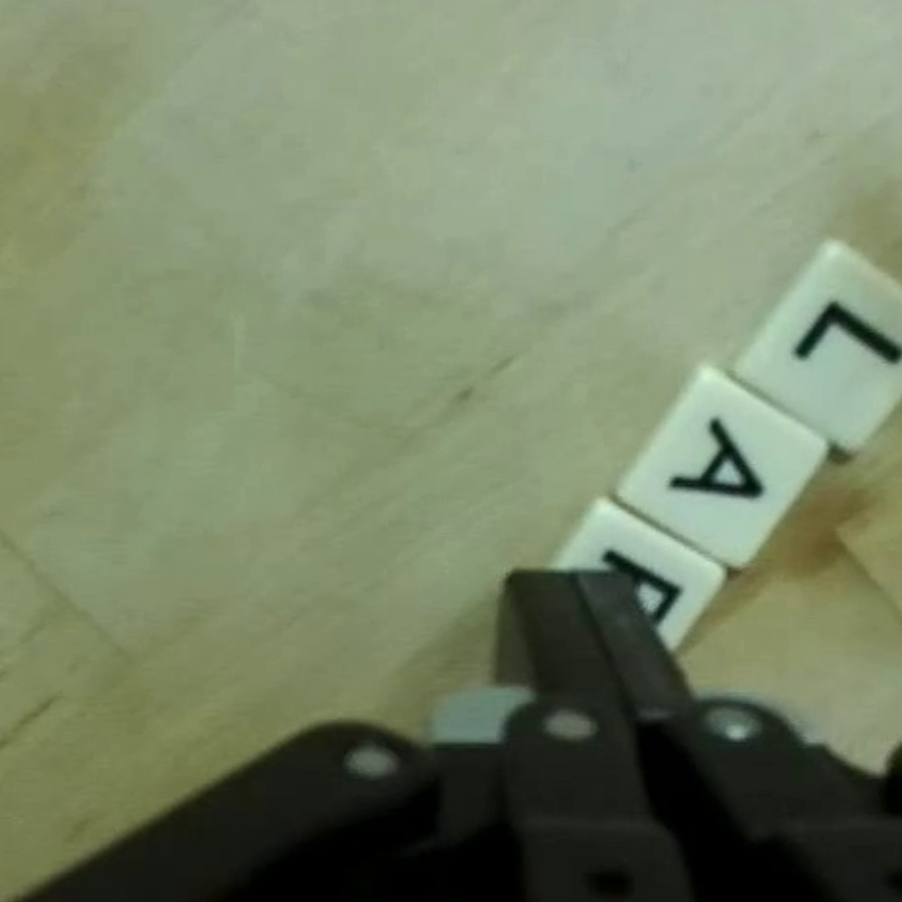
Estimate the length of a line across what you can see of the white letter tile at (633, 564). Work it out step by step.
Actual span ~ 1.9 cm
Opposite edges: (577, 526), (702, 612)
Apparent span = sqrt((702 - 577)**2 + (612 - 526)**2) = 152 px
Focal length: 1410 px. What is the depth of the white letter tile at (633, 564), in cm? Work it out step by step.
Depth = focal length * actual span / apparent span = 1410 * 1.9 / 152 = 17.6 cm
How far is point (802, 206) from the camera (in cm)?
16.2
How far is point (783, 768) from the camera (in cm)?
12.1
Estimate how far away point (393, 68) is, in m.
0.15
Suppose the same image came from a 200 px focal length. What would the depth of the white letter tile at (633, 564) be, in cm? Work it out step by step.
Depth = focal length * actual span / apparent span = 200 * 1.9 / 152 = 2.5 cm
